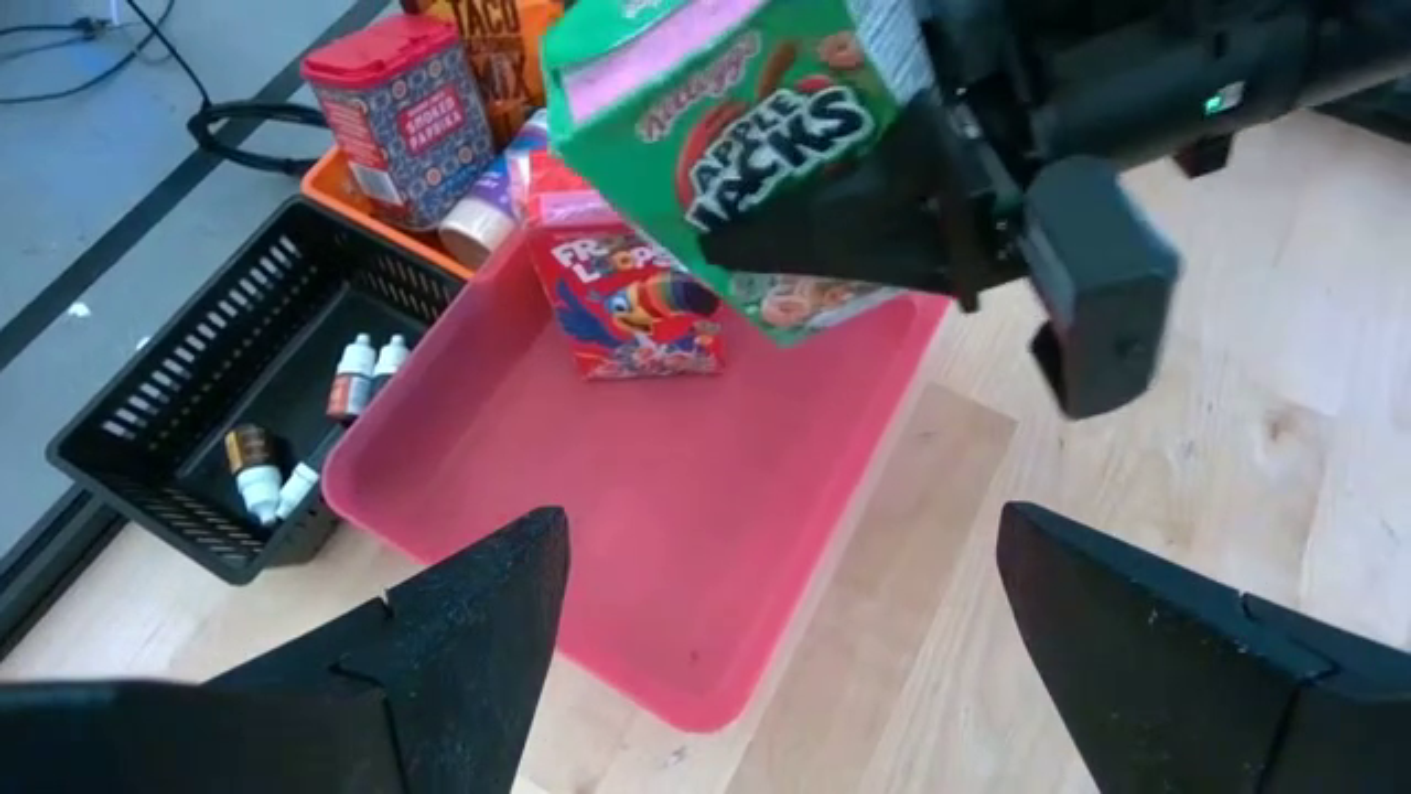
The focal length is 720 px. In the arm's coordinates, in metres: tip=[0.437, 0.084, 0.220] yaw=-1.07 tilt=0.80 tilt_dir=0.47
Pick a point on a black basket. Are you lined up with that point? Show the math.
Black basket: at (320, 283)
Spot straight below the gripper: (719, 671)
Gap right in the picture ≈ -0.206 m
Gap up in the picture ≈ 0.186 m
Picture right, in the arm's axes = (cos(yaw), sin(yaw)) = (cos(-1.07), sin(-1.07)) = (0.480, -0.877)
Picture up, in the arm's axes = (-sin(yaw), cos(yaw)) = (0.877, 0.480)
Move = gap right * picture right + gap up * picture up = -0.206 * (0.480, -0.877) + 0.186 * (0.877, 0.480) = (0.064, 0.270) m
Target = tip + move = (0.437, 0.084) + (0.064, 0.270) = (0.501, 0.354) m
Length of the move = sqrt(0.064^2 + 0.270^2) = 0.277 m
Lined up (within 0.02 m)? 0.277 >= 0.02, so no
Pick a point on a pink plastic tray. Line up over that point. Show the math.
Pink plastic tray: at (702, 466)
Spot straight below the gripper: (719, 671)
Gap right in the picture ≈ -0.007 m
Gap up in the picture ≈ 0.093 m
Picture right, in the arm's axes = (cos(yaw), sin(yaw)) = (cos(-1.07), sin(-1.07)) = (0.480, -0.877)
Picture up, in the arm's axes = (-sin(yaw), cos(yaw)) = (0.877, 0.480)
Move = gap right * picture right + gap up * picture up = -0.007 * (0.480, -0.877) + 0.093 * (0.877, 0.480) = (0.078, 0.051) m
Target = tip + move = (0.437, 0.084) + (0.078, 0.051) = (0.515, 0.135) m
Length of the move = sqrt(0.078^2 + 0.051^2) = 0.093 m
Lined up already (within 0.02 m)? 0.093 >= 0.02, so no
